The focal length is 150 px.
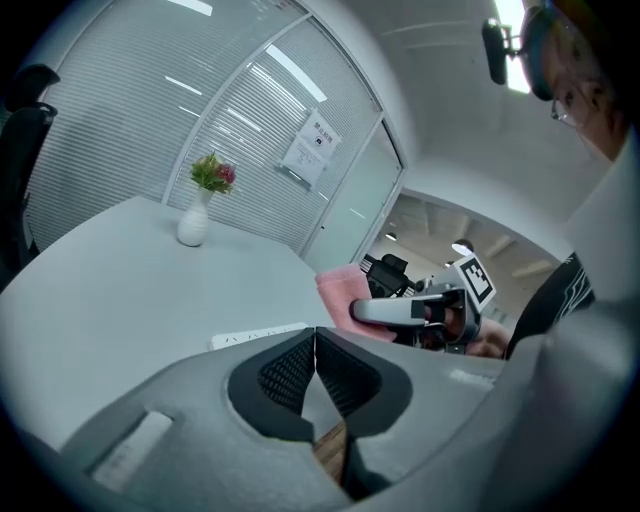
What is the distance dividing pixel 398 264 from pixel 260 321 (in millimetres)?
1793

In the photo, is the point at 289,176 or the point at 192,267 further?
the point at 289,176

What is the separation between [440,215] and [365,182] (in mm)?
3172

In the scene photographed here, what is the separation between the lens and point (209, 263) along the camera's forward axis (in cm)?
41.5

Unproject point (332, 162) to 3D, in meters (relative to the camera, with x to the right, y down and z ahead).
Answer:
(0.111, -0.771, 1.153)

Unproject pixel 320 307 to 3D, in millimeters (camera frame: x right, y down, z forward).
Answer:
(4, 199, 541)

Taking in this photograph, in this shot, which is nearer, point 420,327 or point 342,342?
point 342,342

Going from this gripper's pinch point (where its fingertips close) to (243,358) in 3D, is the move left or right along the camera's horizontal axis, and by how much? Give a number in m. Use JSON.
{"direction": "left", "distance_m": 0.045}

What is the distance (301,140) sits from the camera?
0.903 meters

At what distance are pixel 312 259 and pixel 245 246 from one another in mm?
986

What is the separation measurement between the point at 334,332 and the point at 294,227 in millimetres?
1187

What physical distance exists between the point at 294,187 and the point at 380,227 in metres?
1.465

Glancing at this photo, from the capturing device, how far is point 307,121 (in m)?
0.856

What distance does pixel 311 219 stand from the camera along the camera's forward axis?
131.1 centimetres

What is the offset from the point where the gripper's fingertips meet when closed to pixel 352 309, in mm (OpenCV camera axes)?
(28, 8, 48)

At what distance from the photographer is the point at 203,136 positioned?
0.565 m

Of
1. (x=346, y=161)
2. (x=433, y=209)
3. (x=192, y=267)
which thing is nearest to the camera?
(x=192, y=267)

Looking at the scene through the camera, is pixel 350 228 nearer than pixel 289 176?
No

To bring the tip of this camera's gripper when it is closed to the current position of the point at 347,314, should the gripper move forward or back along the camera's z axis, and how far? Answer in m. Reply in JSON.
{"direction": "forward", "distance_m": 0.047}

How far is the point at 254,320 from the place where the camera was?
1.055 feet

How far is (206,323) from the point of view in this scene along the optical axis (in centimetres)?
23.9

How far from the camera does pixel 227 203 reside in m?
0.821

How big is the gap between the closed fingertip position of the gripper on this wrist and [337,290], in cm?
5.9

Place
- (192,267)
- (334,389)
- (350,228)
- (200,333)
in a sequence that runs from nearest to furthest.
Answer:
(334,389) → (200,333) → (192,267) → (350,228)

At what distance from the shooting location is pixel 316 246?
159.4cm

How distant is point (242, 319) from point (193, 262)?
243 mm

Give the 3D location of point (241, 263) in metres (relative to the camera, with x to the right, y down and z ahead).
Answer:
(-0.295, 0.036, 0.535)
